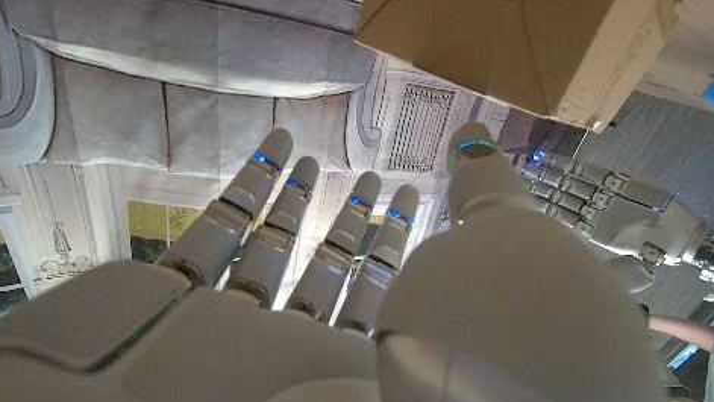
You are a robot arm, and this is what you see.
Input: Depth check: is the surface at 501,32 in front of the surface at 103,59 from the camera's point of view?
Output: yes
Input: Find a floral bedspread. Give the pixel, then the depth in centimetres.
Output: I don't see the floral bedspread anywhere in the frame.
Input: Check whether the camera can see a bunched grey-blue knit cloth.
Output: no
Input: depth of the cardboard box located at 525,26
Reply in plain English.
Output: Roughly 16.9 cm.
